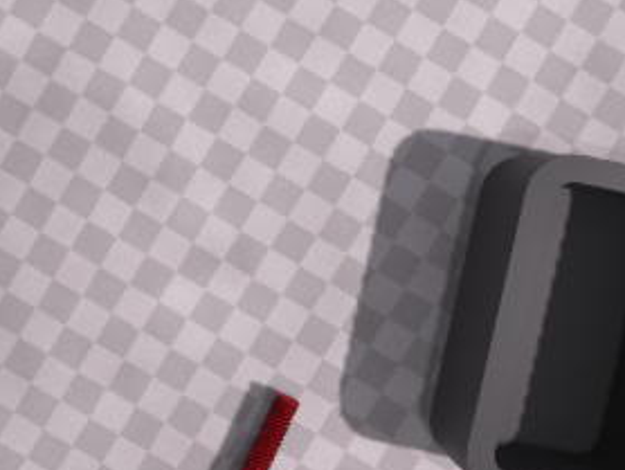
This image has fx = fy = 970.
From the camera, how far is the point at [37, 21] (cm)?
27.0 centimeters
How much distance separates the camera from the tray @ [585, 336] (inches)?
11.7 inches
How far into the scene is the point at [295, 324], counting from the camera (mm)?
287 millimeters
